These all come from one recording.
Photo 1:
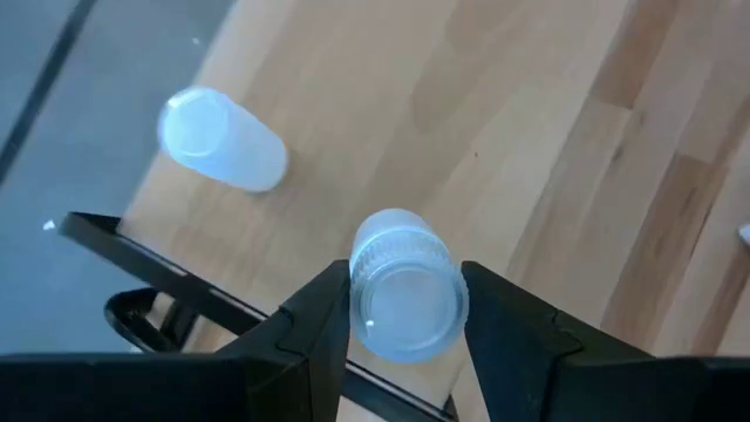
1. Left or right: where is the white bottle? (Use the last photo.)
left
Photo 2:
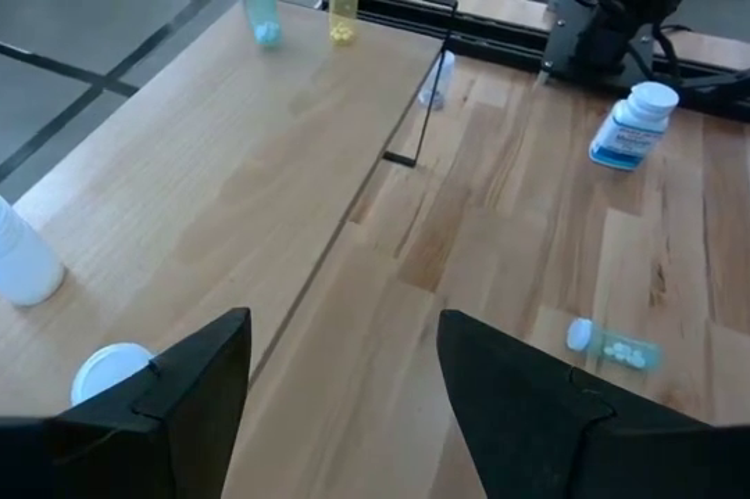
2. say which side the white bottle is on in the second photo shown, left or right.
right
